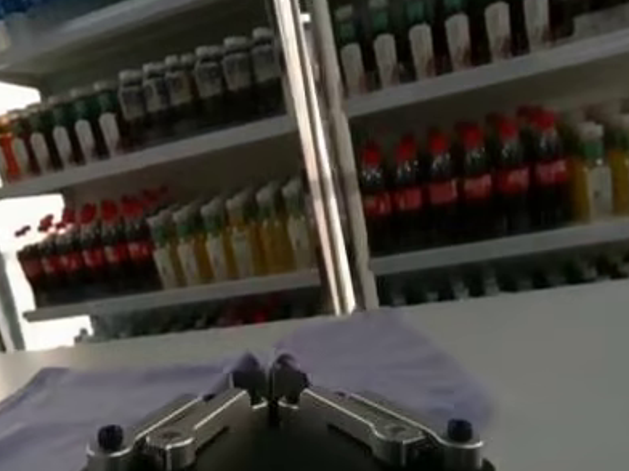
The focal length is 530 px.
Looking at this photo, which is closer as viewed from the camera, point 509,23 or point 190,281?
point 509,23

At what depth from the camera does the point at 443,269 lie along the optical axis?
4.500ft

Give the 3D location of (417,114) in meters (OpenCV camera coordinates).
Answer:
(0.271, -0.322, 1.486)

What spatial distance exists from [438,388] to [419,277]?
0.922 meters

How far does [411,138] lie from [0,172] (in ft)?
3.625

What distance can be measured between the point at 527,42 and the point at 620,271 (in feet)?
1.767

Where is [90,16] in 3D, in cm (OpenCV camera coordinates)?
(-54.6, -53.2, 126.5)

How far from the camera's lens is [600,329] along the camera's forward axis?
1.767 ft

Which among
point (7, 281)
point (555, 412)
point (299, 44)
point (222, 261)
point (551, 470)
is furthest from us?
point (7, 281)

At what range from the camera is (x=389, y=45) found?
1173 millimetres

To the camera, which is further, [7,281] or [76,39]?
[7,281]

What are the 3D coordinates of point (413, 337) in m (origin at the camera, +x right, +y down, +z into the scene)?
(0.107, 0.113, 0.600)

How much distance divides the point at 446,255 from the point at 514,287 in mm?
205

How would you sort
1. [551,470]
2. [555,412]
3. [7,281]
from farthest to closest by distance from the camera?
[7,281]
[555,412]
[551,470]

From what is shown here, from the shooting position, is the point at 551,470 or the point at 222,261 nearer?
the point at 551,470

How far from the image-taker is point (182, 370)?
2.026 ft

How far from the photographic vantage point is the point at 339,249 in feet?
3.702

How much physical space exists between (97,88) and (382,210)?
0.777m

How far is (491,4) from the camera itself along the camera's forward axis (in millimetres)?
1129

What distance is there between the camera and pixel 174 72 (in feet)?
4.158

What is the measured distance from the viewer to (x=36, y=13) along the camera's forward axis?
1.333 metres

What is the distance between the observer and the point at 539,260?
1.395m

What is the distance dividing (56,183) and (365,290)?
86.1cm
